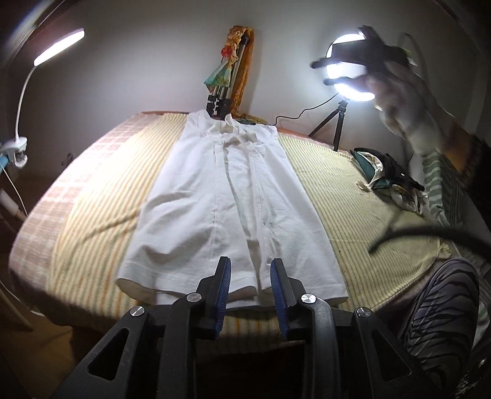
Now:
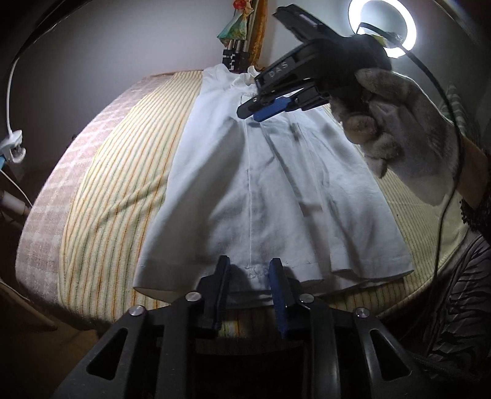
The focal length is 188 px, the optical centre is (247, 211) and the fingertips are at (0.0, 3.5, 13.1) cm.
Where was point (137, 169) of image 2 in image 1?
[119, 200]
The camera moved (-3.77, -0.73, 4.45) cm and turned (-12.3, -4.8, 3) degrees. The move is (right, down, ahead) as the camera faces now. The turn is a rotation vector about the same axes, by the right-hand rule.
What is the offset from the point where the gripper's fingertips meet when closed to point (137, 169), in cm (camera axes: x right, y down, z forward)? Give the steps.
Same point in image 1: (119, 200)
Lens distortion: too large to triangulate
Depth by eye ≈ 17.1 cm
Right of the camera ≈ -11.7 cm
Down from the camera ≈ -4.4 cm
Offset = (right, down, depth) - fingertips = (-11.7, -4.4, 17.1) - (0.0, 3.5, 13.1) = (-11.7, -7.9, 4.0) cm
Between the fingers? no
